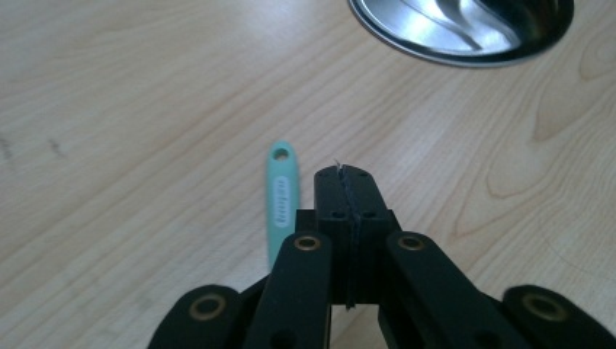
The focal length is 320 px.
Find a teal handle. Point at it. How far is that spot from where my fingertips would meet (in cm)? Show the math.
Where the fingertips would meet: pixel (336, 192), depth ≈ 11.2 cm
Teal handle: pixel (284, 178), depth ≈ 14.6 cm
Forward = object depth − fingertip depth = 14.6 − 11.2 = 3.4 cm
Right of the fingertips ≈ -2.1 cm
Down from the fingertips ≈ -0.5 cm
Distance = √(forward² + right² + down²) = √(3.4² + (-2.1)² + (-0.5)²) = 4.0 cm
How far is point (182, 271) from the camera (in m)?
0.133
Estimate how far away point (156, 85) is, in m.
0.182
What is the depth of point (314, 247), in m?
0.072
